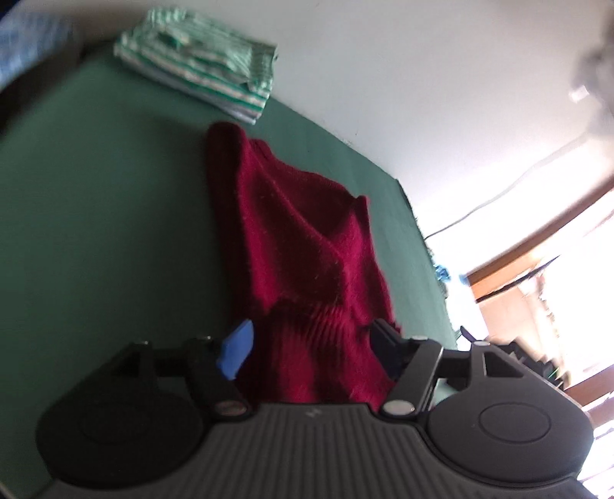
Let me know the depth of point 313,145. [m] 0.539 m.
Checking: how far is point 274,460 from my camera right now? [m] 0.043 m.
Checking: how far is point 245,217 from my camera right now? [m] 0.276 m.
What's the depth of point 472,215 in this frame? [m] 0.982 m.
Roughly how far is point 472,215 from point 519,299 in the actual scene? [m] 1.458 m.
